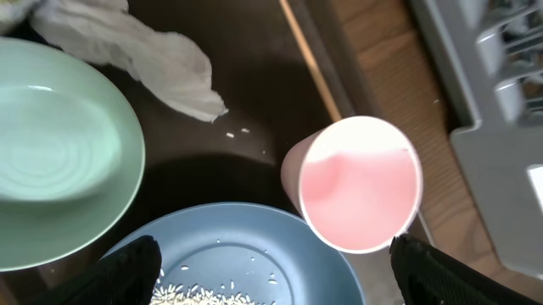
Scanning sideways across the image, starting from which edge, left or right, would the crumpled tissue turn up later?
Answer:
right
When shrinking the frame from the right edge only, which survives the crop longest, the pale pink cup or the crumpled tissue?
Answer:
the crumpled tissue
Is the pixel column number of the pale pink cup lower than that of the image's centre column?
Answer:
no
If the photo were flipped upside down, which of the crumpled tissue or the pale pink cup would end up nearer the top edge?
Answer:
the pale pink cup
